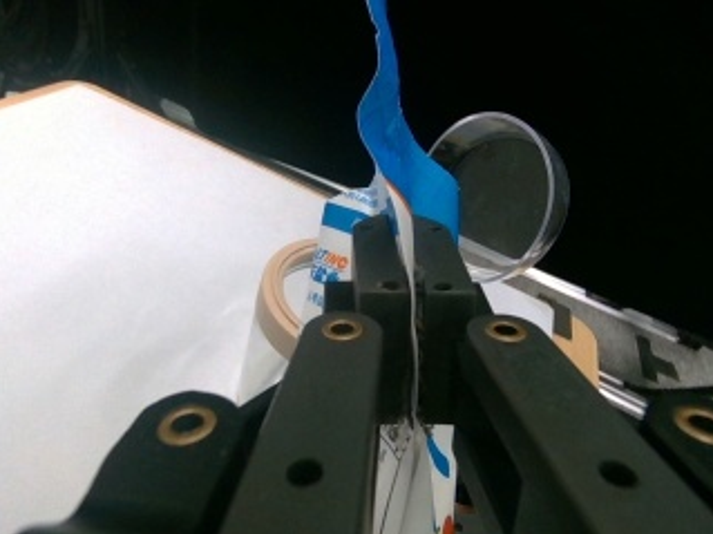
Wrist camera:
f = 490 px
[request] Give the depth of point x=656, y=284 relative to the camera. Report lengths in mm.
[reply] approximately 1345 millimetres
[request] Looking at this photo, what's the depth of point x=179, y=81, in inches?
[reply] approximately 57.4 inches
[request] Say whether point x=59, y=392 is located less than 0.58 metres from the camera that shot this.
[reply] yes
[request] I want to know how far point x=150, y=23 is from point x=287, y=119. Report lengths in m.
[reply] approximately 0.459 metres
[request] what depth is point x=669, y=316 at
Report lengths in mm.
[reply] approximately 1397 millimetres
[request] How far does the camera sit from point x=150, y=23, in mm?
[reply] approximately 1374 millimetres
